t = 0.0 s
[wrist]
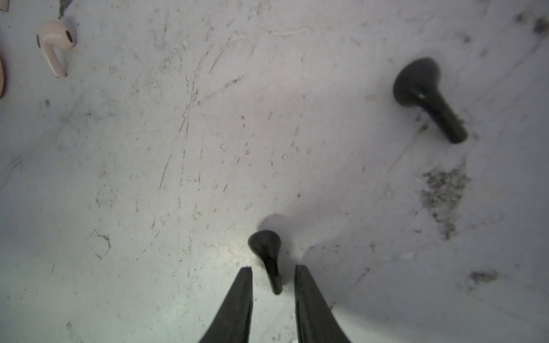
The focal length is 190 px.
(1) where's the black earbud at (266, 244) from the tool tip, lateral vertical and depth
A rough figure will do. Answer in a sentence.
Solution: To bring the fingertips to the black earbud at (266, 244), the gripper must move 3 mm to the left, 12 mm up and 8 mm forward.
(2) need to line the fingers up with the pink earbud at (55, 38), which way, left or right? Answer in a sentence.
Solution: With the gripper as reference, the pink earbud at (55, 38) sits to the left.
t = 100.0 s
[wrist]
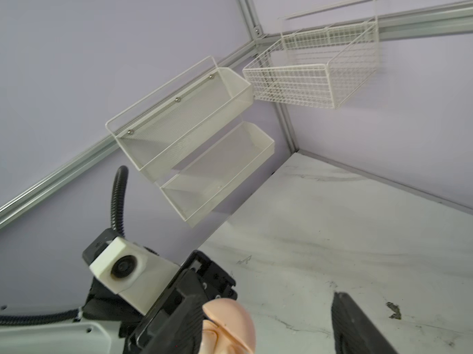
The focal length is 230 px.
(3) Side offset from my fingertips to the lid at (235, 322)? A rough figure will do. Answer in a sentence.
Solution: Taken left-right from the claw, the lid at (235, 322) is located 20 mm to the left.
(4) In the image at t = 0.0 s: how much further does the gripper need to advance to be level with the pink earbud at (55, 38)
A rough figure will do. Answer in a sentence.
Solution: For the fingertips to be even with the pink earbud at (55, 38), the arm must advance 83 mm.
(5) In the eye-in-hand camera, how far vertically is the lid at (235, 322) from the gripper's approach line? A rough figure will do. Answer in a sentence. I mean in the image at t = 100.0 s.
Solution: To bring the jaws onto the lid at (235, 322) vertically in the wrist view, the gripper should travel 63 mm down.
